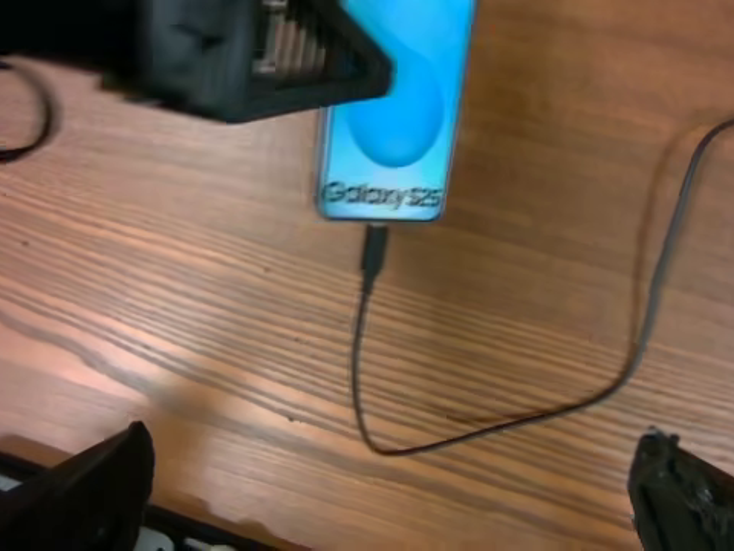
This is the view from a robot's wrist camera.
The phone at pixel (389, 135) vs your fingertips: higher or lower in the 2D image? higher
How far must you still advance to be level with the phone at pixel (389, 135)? 17.0 cm
